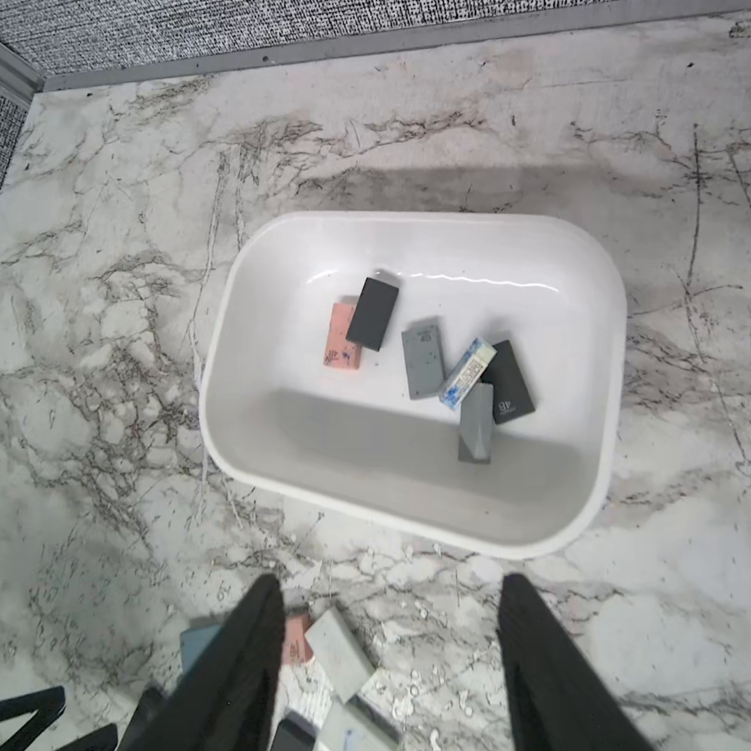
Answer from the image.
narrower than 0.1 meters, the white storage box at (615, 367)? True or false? false
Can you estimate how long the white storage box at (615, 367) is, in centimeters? 24.9 centimeters
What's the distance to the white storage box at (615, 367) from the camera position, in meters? 0.225 meters
